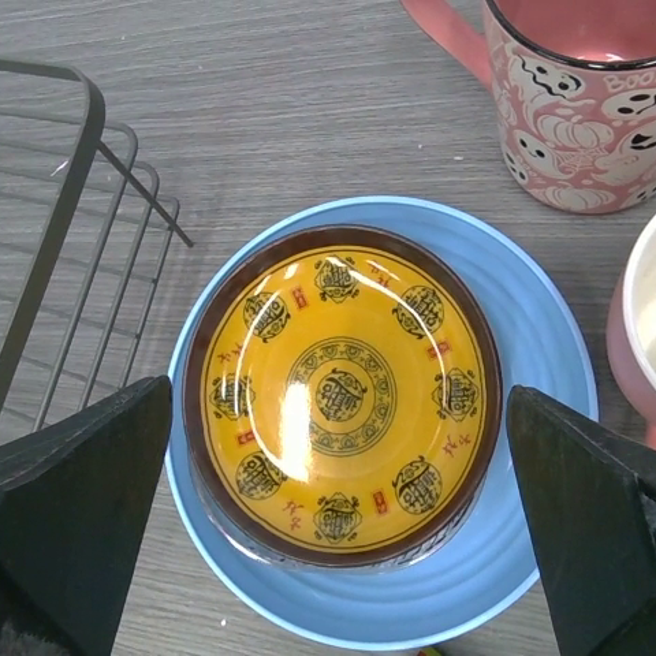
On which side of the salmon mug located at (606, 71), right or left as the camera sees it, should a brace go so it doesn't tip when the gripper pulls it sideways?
Left

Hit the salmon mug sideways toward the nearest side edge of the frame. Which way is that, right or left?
Right

